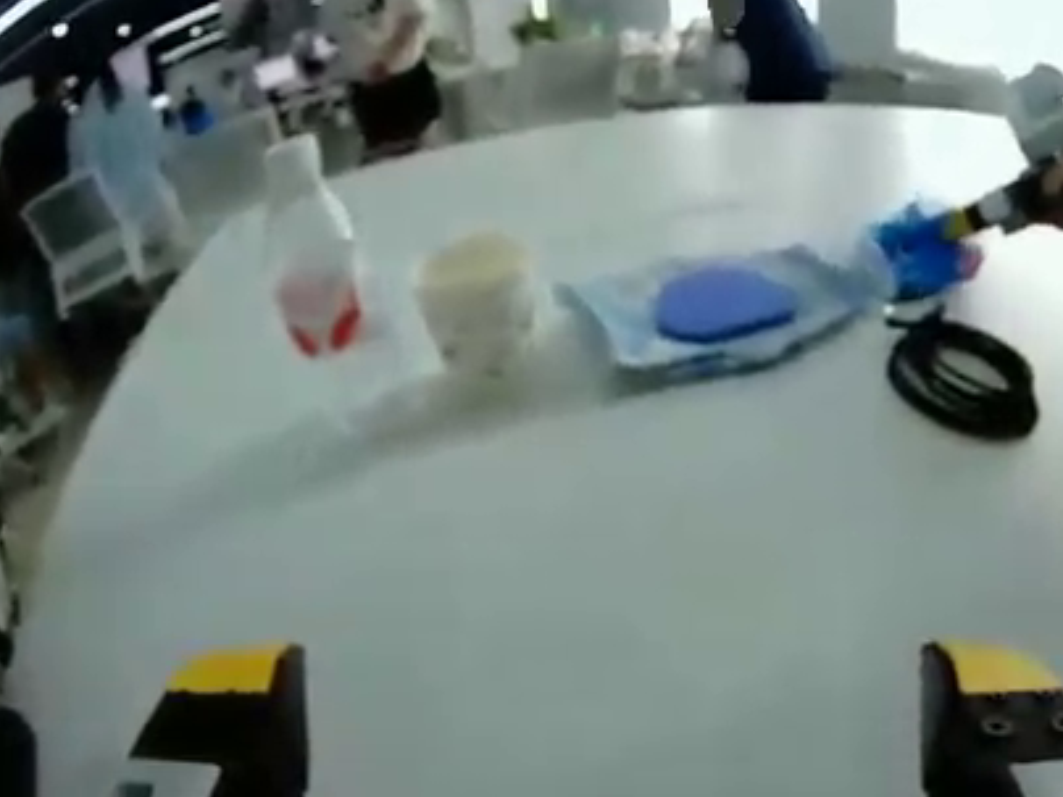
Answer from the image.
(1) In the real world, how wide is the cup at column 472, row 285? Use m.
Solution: About 0.062 m, judging by the image.
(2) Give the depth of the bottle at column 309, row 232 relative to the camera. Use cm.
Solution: I'd say 24.1 cm.
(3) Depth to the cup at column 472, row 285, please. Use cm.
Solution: That's 28.2 cm.
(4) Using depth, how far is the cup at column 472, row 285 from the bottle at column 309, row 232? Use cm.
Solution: Roughly 9.2 cm.
